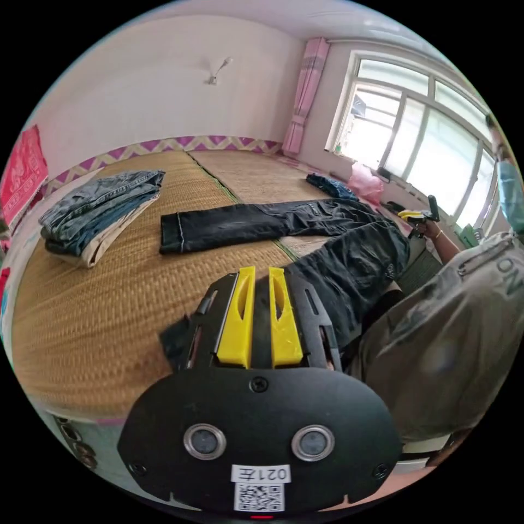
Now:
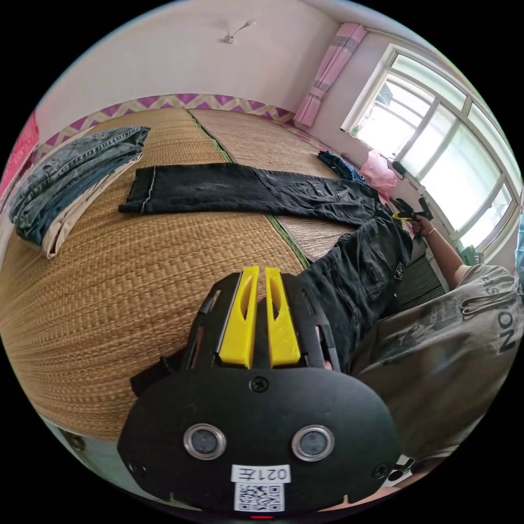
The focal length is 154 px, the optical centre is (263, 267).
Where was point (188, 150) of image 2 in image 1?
[196, 189]
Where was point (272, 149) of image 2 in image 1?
[265, 180]
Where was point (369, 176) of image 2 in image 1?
[356, 187]
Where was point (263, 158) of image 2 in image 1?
[257, 189]
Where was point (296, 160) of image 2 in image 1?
[287, 186]
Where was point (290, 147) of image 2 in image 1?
[280, 175]
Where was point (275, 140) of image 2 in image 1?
[267, 172]
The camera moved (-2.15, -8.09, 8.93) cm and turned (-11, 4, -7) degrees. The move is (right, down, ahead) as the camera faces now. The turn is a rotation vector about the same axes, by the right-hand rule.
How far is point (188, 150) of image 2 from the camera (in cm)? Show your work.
Same point in image 1: (196, 189)
Lens distortion: too large to triangulate
Estimated depth ~ 44.1 cm
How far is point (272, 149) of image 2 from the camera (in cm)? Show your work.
Same point in image 1: (265, 180)
Lens distortion: too large to triangulate
Estimated depth ~ 73.4 cm
